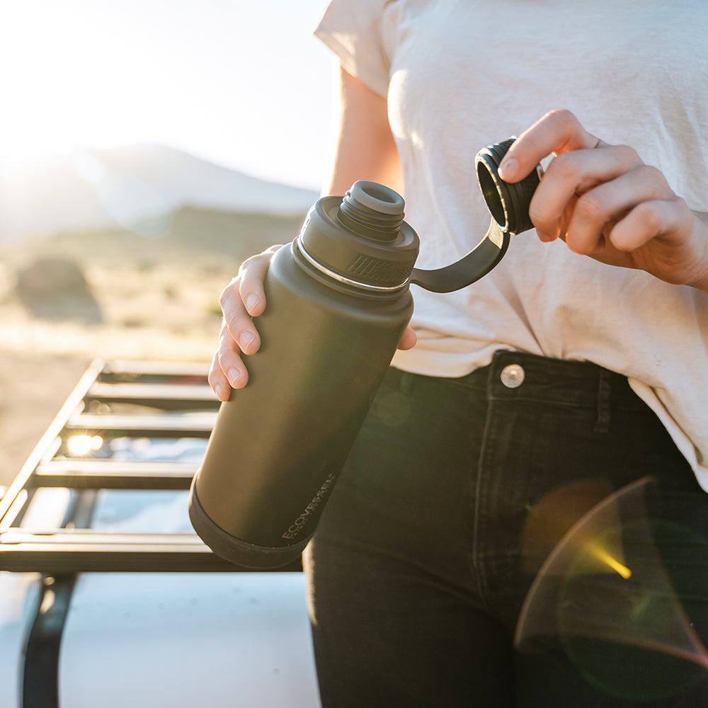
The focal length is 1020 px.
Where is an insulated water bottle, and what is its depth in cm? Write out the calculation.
Location: (327, 362)
Edges: (214, 549), (511, 139)
Size in the image = √((511 − 214)² + (549 − 139)²) = 506 px
Real size ≈ 34.2 cm
Depth = focal length × real size ÷ size in the image = 1020 × 34.2 ÷ 506 = 68.9 cm
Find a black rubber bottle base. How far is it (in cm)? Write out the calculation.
Location: (238, 545)
Edges: (190, 520), (292, 562)
Size in the image = √((292 − 190)² + (562 − 520)²) = 110 px
Real size ≈ 8.0 cm
Depth = focal length × real size ÷ size in the image = 1020 × 8.0 ÷ 110 = 74.2 cm
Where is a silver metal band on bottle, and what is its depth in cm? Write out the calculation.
Location: (343, 278)
Edges: (292, 246), (398, 289)
Size in the image = √((398 − 292)² + (289 − 246)²) = 114 px
Real size ≈ 7.6 cm
Depth = focal length × real size ÷ size in the image = 1020 × 7.6 ÷ 114 = 68.0 cm
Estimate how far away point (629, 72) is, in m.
0.755
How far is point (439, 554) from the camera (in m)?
0.807
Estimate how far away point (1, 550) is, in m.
0.851
